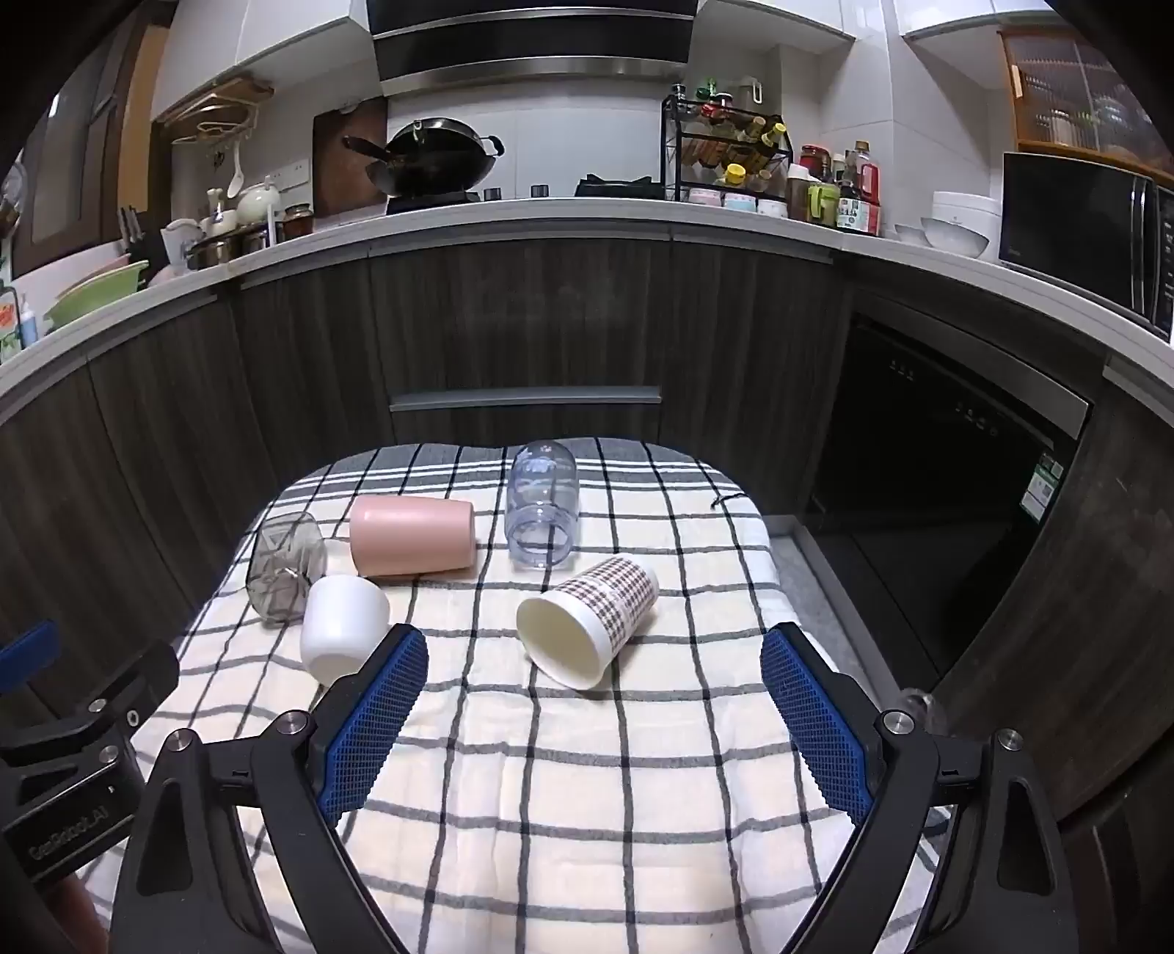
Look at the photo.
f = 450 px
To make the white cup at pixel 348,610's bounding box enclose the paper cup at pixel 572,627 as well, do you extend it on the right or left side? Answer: right
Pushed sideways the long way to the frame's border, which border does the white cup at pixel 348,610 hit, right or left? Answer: right
